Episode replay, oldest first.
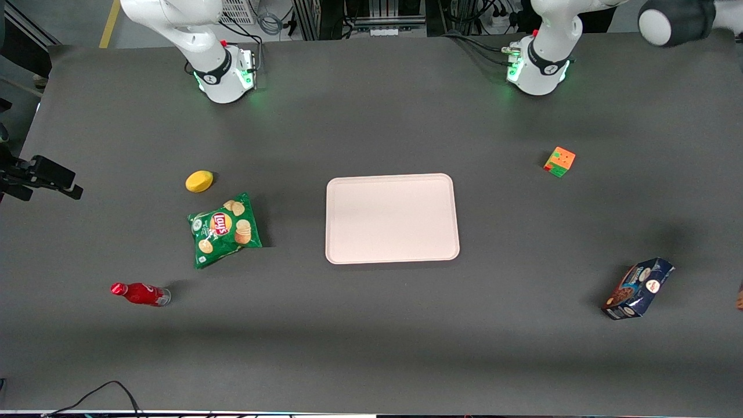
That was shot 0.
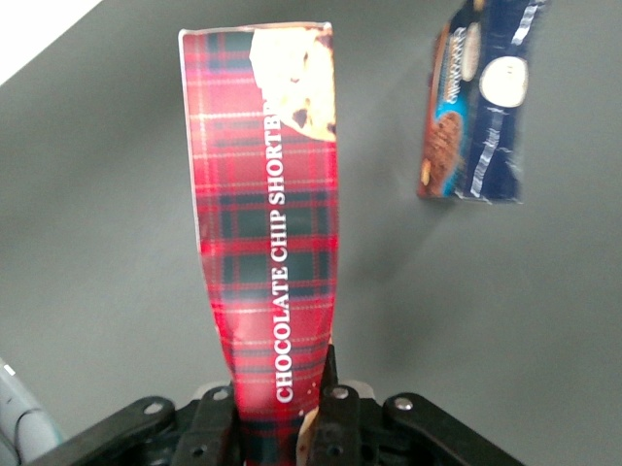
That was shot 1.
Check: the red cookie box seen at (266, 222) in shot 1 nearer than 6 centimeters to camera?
no
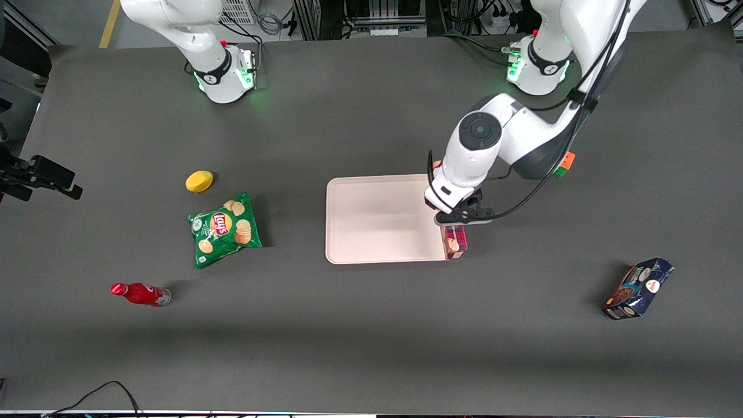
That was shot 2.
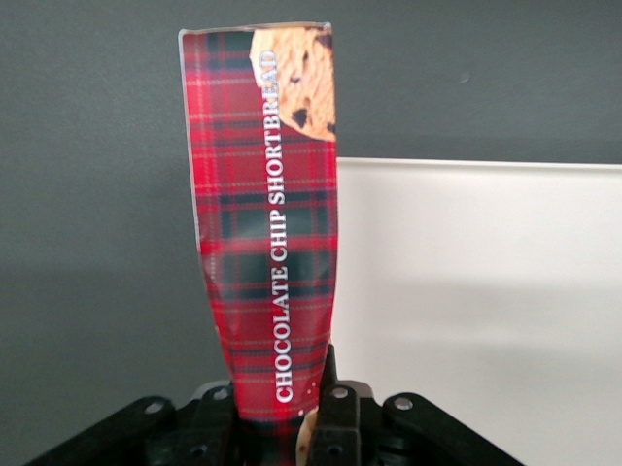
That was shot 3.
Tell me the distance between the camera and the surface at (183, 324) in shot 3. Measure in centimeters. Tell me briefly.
Around 29.7 centimeters.
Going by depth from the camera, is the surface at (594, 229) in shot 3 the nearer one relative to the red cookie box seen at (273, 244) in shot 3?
no
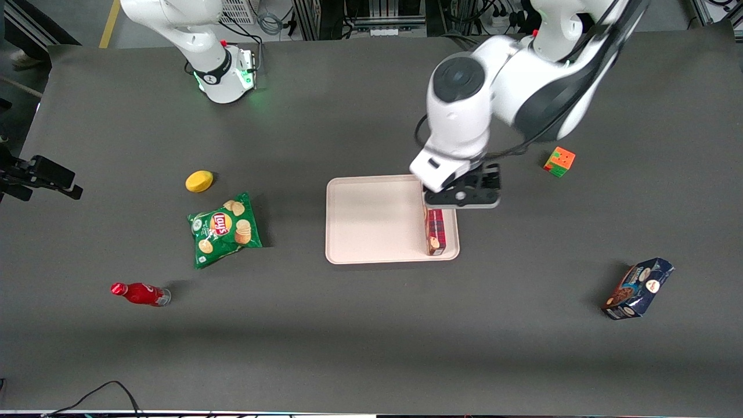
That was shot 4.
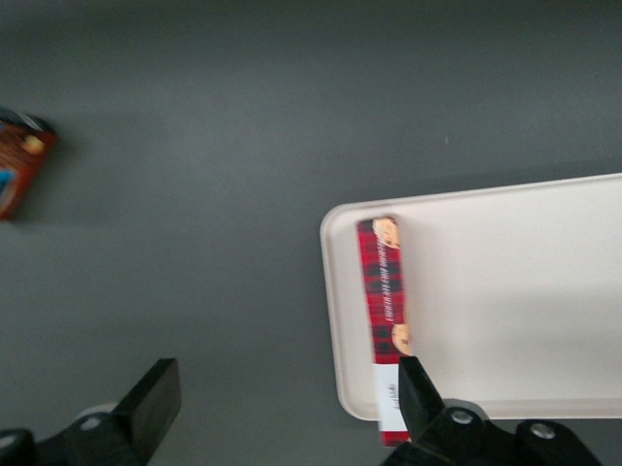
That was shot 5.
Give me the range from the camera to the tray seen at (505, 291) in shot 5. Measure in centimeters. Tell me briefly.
41.0 centimeters or so.
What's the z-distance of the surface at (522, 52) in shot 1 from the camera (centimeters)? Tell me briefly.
Approximately 23.9 centimeters.
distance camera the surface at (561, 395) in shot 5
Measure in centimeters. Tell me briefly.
41.3 centimeters or so.
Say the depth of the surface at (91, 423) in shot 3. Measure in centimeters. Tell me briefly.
29.9 centimeters from the camera.
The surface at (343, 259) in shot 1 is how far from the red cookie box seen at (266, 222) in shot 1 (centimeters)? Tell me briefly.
Looks like 28.4 centimeters.
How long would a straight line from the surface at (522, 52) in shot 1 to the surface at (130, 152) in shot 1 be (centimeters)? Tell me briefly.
I'd say 34.6 centimeters.
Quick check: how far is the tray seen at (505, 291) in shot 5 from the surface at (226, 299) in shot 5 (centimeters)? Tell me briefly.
Straight line: 32.4 centimeters.
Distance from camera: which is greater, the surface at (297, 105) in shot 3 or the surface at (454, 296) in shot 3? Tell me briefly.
The surface at (454, 296) in shot 3 is further.
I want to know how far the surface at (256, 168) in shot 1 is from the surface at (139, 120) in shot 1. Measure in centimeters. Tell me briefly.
It's about 33.0 centimeters.
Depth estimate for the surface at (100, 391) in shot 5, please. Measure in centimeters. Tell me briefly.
Approximately 50.6 centimeters.
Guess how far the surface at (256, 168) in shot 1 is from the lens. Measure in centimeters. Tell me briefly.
It's about 9.8 centimeters away.
